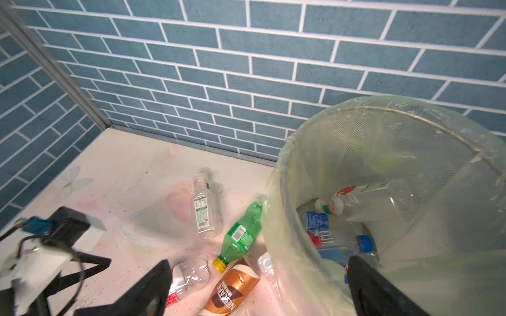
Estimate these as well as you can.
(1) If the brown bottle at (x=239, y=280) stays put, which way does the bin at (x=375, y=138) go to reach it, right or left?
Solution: left
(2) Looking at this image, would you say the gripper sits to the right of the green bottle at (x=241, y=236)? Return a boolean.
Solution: true
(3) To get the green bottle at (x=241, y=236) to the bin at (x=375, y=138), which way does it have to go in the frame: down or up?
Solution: up
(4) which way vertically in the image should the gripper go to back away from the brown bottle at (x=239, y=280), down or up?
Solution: up
